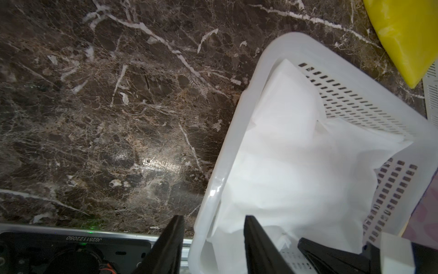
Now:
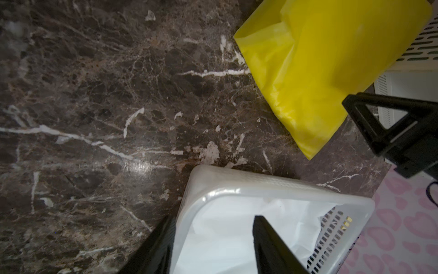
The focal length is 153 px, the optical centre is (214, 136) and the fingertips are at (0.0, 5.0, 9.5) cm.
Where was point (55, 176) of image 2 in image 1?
[137, 74]
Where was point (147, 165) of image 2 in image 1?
[209, 87]
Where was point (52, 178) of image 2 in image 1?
[134, 76]
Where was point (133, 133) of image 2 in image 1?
[205, 51]
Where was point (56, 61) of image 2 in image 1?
out of view
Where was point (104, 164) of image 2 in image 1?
[176, 75]
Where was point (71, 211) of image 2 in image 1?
[140, 115]
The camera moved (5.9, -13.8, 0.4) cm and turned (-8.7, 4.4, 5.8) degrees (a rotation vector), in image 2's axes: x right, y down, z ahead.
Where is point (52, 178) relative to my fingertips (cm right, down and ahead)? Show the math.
Match in image 1: (134, 76)
Lens distortion: small
Without the rotation = (134, 76) rotated by (8.7, -4.4, -5.8) degrees = (104, 54)
Parallax in y = 54 - 178 = -124 px
Pixels from centre = 54 - 136 = -82 px
Depth = (focal length * move down - pixels from centre * move ahead) / parallax = (153 * (-13.8) - (-82) * 0.4) / (-124) = (-2111.4 - (-32.8)) / (-124) = -2078.6 / (-124) = 16.8 cm
Right of the camera: about -17.8 cm
Down from the camera: about 4.4 cm
From the fingertips = (right, down, depth) - fingertips = (-17.8, 4.4, 16.8) - (0.0, 5.0, 9.5) = (-17.8, -0.6, 7.3) cm
Would closing now pinch that exact spot? no
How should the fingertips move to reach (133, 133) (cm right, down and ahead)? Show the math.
Match in image 1: (205, 51)
Lens distortion: small
Without the rotation = (205, 51) rotated by (8.7, -4.4, -5.8) degrees = (181, 19)
Parallax in y = 19 - 133 = -114 px
Pixels from centre = 19 - 136 = -117 px
Depth = (focal length * move down - pixels from centre * move ahead) / parallax = (153 * (-13.8) - (-117) * 0.4) / (-114) = (-2111.4 - (-46.8)) / (-114) = -2064.6 / (-114) = 18.1 cm
Right of the camera = (x - centre x) * depth / focal length = (133 - 214) * 18.1 / 153 = -9.6 cm
Down from the camera = (y - centre y) * depth / focal length = (133 - 136) * 18.1 / 153 = -0.4 cm
From the fingertips = (right, down, depth) - fingertips = (-9.6, -0.4, 18.1) - (0.0, 5.0, 9.5) = (-9.6, -5.4, 8.6) cm
Would closing now pinch that exact spot? no
